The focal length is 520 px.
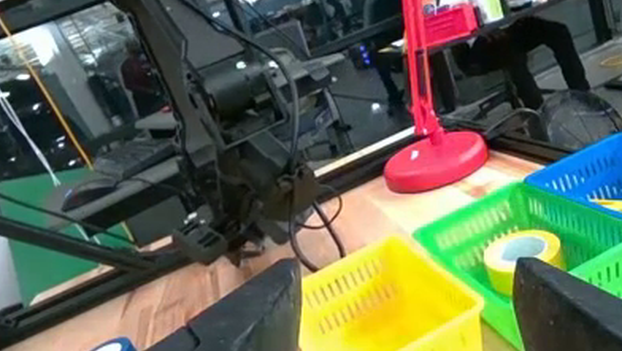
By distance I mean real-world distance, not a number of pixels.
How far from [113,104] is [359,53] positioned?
166.5 cm

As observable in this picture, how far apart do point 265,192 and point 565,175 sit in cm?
27.7

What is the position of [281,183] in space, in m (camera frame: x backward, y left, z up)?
(-0.493, 0.026, -0.008)

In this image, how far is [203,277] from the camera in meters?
0.69

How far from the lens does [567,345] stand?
0.08 m

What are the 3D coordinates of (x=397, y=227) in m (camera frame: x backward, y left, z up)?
(-0.597, -0.103, -0.061)

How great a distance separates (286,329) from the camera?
0.297 ft

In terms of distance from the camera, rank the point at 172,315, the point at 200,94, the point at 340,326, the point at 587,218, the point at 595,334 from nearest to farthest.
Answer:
1. the point at 595,334
2. the point at 587,218
3. the point at 340,326
4. the point at 200,94
5. the point at 172,315

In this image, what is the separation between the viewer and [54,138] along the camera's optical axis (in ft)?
11.95

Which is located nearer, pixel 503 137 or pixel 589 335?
pixel 589 335

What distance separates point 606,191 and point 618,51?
135.68 inches

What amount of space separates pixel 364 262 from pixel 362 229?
199 mm

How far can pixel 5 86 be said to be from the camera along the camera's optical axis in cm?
351.6

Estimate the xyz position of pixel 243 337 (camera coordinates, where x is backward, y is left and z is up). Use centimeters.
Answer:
(-7.2, 0.9, -2.2)

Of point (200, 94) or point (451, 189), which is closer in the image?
point (200, 94)

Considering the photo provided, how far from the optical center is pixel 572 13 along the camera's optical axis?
3.42 metres

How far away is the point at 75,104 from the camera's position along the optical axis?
3.56 m

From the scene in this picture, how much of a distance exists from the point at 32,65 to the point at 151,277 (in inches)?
126.49

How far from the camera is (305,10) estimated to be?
3.42 m

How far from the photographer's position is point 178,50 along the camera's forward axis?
498 millimetres

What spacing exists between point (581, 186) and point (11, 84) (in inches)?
149.70

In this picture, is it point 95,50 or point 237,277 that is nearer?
point 237,277

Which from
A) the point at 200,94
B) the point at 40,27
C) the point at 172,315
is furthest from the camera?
the point at 40,27
